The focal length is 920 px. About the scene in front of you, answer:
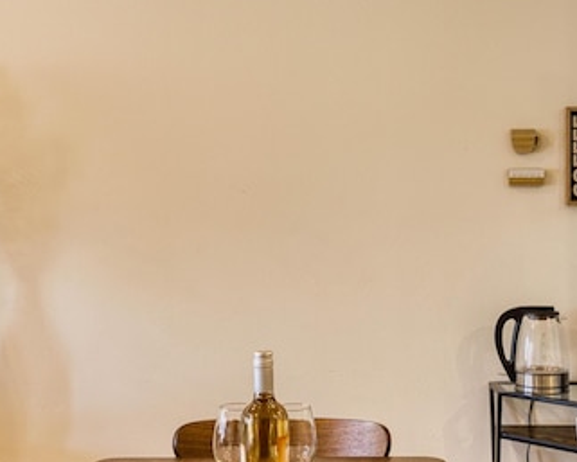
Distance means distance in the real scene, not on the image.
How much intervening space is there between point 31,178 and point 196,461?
1.31 m

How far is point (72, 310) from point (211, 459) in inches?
41.6

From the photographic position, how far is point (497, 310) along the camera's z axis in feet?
9.73

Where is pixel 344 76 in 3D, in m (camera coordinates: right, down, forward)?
(0.18, -0.50, 2.99)

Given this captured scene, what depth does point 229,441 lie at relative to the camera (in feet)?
4.95

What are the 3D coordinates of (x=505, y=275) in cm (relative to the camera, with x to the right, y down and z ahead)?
(71, 15, 297)

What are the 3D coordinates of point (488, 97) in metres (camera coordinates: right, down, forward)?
(0.65, -0.43, 2.96)

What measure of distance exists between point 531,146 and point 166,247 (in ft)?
4.03

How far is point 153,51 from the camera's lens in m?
3.02

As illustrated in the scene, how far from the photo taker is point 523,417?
9.80ft

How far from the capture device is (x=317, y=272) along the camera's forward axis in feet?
9.87

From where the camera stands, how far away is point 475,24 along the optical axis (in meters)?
2.96

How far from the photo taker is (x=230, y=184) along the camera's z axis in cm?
302

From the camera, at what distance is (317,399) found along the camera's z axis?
302 centimetres

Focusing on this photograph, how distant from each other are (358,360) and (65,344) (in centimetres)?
96

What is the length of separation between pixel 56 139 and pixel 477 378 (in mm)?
1581

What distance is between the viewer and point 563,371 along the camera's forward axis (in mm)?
2765

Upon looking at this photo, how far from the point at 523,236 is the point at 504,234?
6cm
